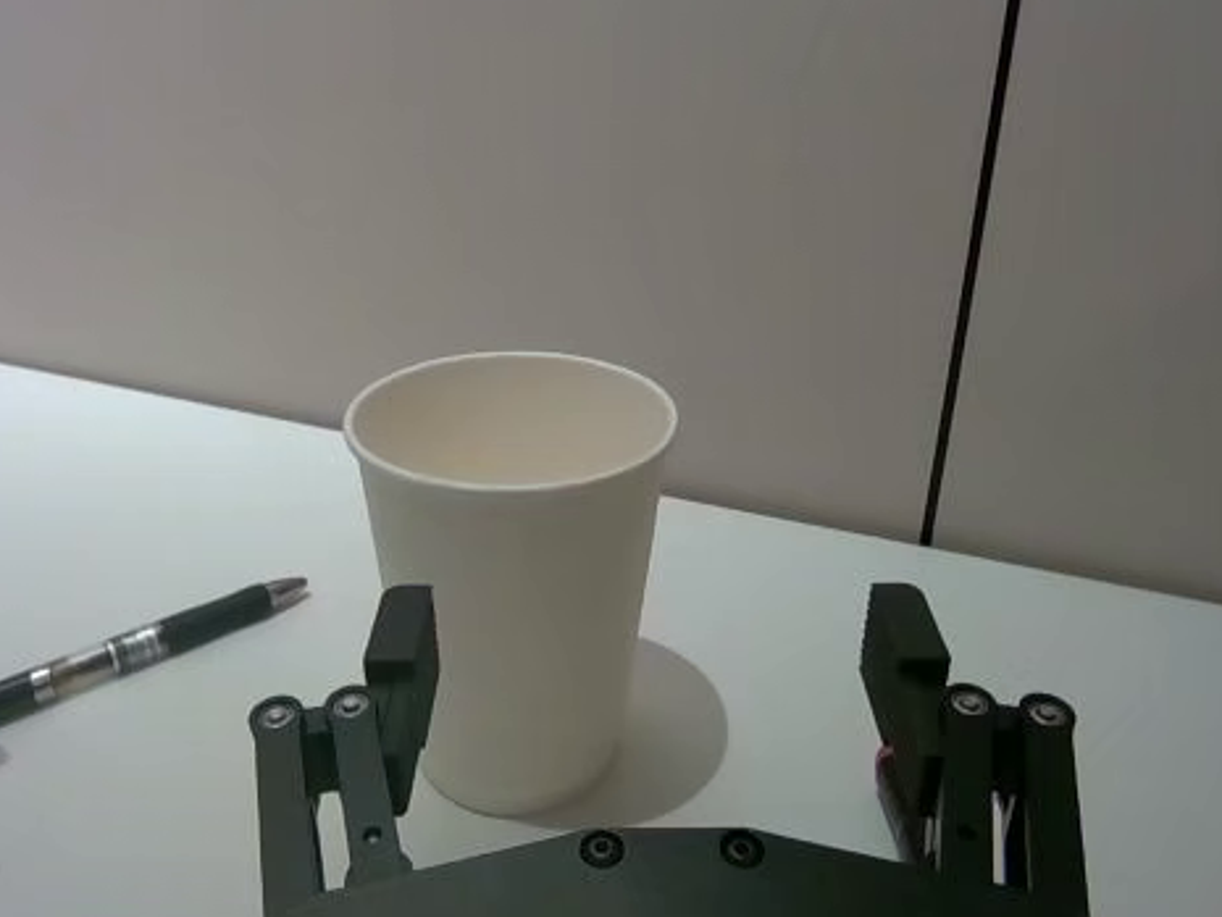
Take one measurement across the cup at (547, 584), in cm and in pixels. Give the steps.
True size ~ 12.8 cm
Edges: (494, 352), (593, 779)
Apparent size = sqrt((593 - 494)**2 + (779 - 352)**2) = 438 px
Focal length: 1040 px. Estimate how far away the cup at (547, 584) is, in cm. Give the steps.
Depth = focal length * true size / apparent size = 1040 * 12.8 / 438 = 30.4 cm
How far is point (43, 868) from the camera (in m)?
0.274
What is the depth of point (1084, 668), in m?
0.358
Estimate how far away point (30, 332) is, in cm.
58.5
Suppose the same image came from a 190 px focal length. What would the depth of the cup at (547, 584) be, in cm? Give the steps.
Depth = focal length * true size / apparent size = 190 * 12.8 / 438 = 5.6 cm
